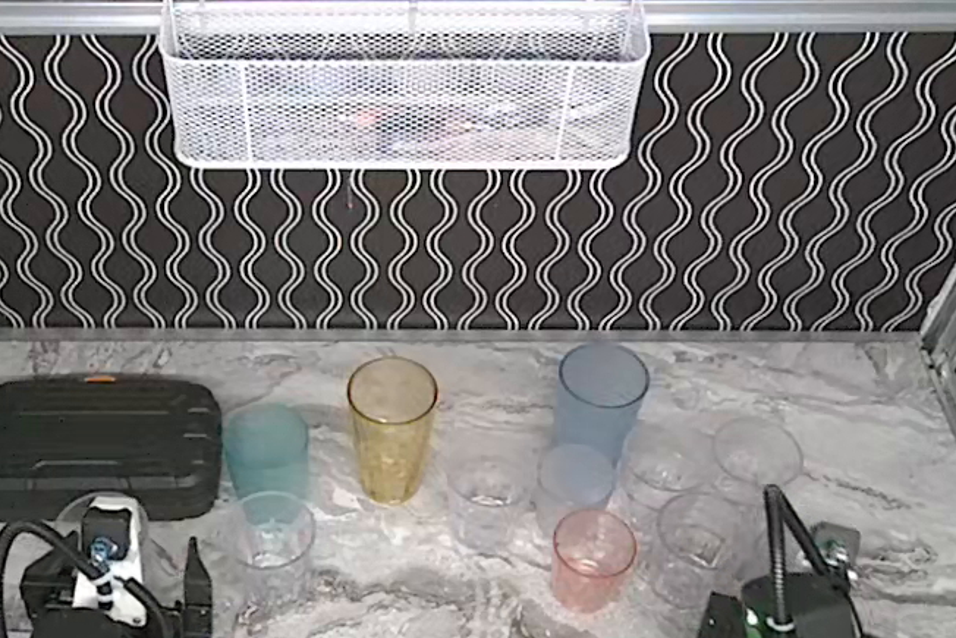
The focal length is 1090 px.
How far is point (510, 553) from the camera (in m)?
1.05
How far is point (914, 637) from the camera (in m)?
1.00
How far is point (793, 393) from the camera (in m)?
1.18
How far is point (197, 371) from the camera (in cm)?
120.0
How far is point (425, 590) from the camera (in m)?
1.02
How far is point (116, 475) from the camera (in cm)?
102.5
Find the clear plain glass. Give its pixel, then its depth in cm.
(491, 483), 107.5 cm
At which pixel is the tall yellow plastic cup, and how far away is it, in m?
(392, 405), 0.996 m
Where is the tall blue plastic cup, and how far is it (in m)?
(601, 386), 0.994 m
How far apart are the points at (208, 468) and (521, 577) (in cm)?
31.4
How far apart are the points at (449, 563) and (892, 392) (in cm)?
53.7
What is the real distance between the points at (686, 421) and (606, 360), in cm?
18.7
